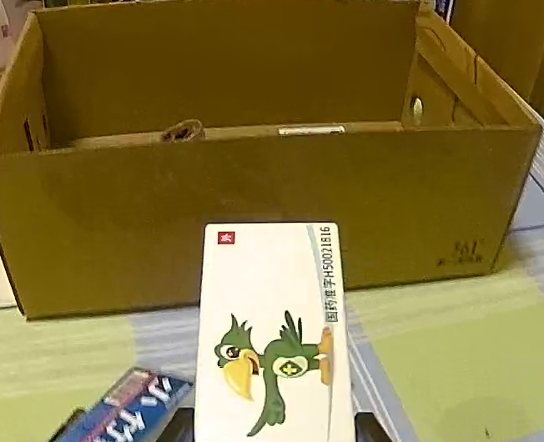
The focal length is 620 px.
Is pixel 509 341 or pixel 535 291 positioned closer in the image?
pixel 509 341

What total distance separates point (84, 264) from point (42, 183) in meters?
0.063

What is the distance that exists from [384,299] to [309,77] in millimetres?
220

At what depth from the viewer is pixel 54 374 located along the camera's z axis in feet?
1.153

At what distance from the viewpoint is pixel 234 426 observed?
128 millimetres

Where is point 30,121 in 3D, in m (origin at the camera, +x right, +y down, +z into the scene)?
(-0.170, -0.072, 0.414)

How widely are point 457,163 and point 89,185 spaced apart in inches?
8.24

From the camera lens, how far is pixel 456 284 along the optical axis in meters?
0.428

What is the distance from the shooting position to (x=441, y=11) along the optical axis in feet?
2.381

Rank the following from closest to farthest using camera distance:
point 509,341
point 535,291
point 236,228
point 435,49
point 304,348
1. point 304,348
2. point 236,228
3. point 509,341
4. point 535,291
5. point 435,49

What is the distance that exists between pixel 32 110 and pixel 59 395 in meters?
0.210

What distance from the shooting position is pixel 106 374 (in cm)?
35.4

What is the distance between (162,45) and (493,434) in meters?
0.380

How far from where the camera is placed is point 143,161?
1.041 ft

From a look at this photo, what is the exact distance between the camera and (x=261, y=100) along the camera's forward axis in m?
0.543

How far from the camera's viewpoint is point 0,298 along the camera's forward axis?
0.393m

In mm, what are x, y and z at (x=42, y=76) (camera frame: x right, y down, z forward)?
(-182, -117, 465)

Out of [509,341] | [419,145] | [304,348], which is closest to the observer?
[304,348]

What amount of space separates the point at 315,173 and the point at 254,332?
20.9 centimetres

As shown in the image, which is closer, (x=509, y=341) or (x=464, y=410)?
(x=464, y=410)

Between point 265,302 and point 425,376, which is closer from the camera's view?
point 265,302

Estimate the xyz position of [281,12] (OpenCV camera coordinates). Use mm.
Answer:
(7, -171, 491)

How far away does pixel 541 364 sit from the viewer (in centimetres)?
37.4
